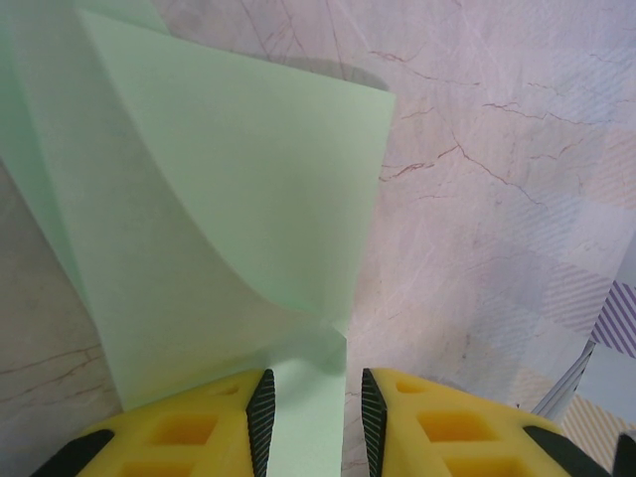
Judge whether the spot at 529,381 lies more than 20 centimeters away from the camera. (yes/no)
Yes.
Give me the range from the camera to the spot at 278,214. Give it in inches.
3.1 inches.
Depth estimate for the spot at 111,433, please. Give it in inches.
2.5 inches.
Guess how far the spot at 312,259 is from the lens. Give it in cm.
9.0 centimeters.
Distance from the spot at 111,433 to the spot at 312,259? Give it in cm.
5.0 centimeters.
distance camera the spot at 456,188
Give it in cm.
12.2 centimeters.
